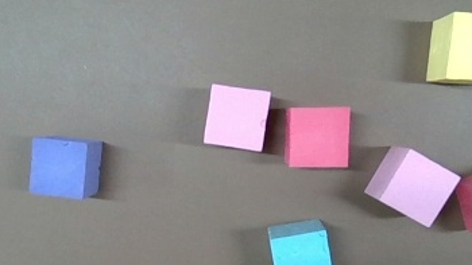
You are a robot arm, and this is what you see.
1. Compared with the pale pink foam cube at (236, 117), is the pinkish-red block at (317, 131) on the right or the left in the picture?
right
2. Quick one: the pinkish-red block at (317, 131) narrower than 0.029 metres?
No
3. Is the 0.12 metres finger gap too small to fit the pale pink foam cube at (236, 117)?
No
